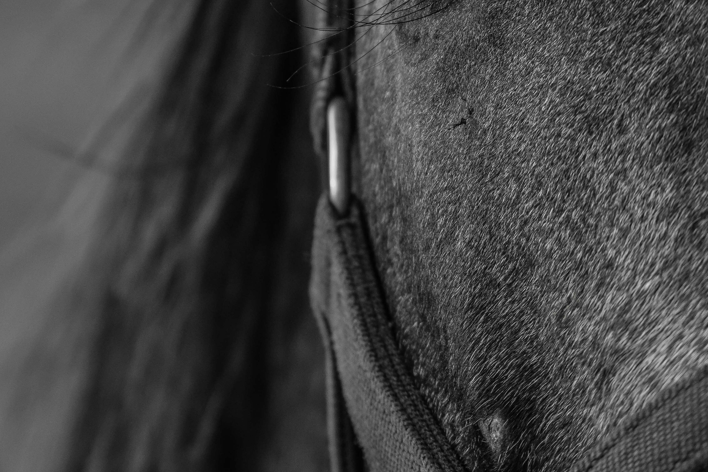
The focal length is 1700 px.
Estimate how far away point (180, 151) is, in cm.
83.7
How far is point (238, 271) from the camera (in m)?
0.821
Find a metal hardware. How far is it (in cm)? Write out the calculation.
Location: (338, 154)
Edges: (337, 96), (339, 214)
Apparent span = √((339 - 337)² + (214 - 96)²) = 118 px
Physical span ≈ 4.8 cm
Distance from the camera = focal length · physical span / apparent span = 1700 · 4.8 / 118 = 69.2 cm
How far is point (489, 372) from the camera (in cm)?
58.7
